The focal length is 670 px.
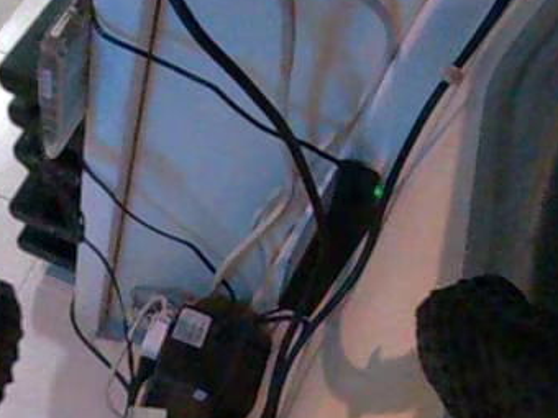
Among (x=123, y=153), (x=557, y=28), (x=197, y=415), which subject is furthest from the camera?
(x=197, y=415)

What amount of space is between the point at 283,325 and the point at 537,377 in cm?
57.8

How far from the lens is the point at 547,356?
0.082 meters

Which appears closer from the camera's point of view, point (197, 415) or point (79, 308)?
point (197, 415)

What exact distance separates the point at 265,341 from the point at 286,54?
35.4 centimetres

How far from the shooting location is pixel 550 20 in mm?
299

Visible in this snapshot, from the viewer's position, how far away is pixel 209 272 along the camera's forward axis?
680mm

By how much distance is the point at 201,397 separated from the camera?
64.3cm

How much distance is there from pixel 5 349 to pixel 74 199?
1.805ft

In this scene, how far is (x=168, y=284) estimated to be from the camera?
2.388ft

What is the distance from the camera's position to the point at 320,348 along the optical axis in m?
0.484

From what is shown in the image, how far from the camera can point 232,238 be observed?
61.8 centimetres

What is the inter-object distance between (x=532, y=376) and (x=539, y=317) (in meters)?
0.011

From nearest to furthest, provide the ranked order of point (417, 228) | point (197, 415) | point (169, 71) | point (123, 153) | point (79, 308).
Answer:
point (417, 228), point (169, 71), point (123, 153), point (197, 415), point (79, 308)

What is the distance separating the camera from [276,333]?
0.669 m

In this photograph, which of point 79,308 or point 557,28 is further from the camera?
point 79,308

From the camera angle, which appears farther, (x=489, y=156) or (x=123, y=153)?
(x=123, y=153)

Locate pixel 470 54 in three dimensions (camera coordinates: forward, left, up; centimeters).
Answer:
(37.9, -10.2, 8.3)

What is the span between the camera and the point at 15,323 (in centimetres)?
9.2

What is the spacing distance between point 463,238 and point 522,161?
42 mm

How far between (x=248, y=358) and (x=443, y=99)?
350 mm

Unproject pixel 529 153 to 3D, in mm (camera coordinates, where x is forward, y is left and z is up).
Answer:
(274, -96, 21)

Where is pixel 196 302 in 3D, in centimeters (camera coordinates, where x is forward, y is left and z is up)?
(69.1, 8.9, -9.9)
